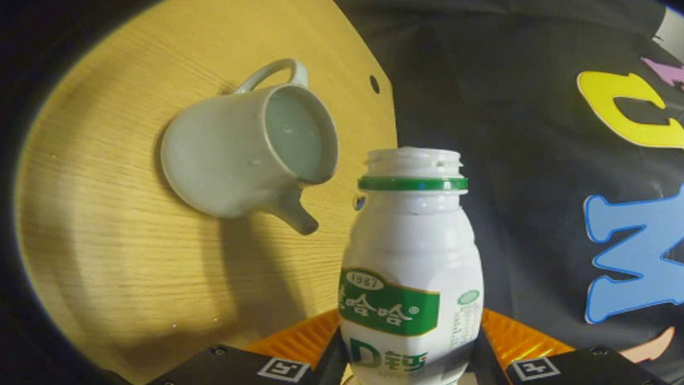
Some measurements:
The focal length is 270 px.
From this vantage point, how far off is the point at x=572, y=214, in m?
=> About 0.386m.
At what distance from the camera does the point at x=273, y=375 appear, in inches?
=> Somewhere near 2.6in.
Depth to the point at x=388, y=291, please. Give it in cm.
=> The depth is 8.1cm.
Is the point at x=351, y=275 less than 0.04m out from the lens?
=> no
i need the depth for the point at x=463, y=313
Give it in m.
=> 0.082m.
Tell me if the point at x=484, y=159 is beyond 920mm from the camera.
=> no
